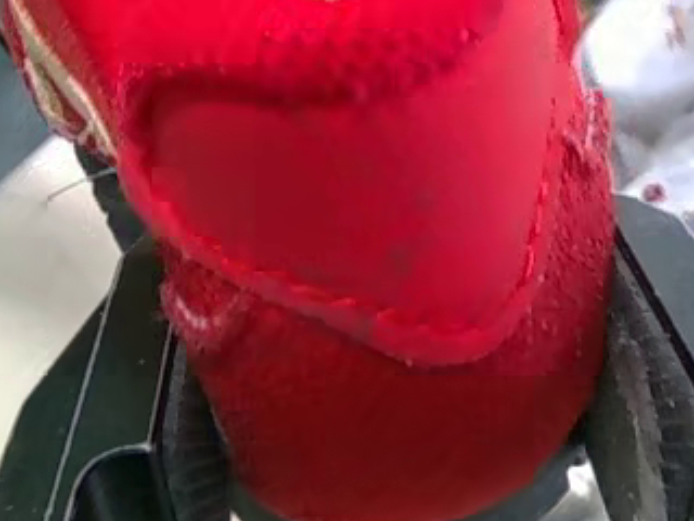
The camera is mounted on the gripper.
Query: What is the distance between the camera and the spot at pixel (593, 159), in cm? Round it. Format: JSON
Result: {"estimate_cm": 7}
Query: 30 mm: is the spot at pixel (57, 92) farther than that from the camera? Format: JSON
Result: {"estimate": true}
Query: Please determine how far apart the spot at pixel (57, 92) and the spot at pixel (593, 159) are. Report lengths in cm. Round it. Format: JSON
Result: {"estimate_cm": 5}
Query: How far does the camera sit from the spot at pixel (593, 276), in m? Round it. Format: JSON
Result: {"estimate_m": 0.08}
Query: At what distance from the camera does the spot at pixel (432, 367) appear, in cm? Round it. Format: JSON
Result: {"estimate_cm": 7}
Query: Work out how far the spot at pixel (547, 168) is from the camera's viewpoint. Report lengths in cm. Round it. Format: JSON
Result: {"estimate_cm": 7}
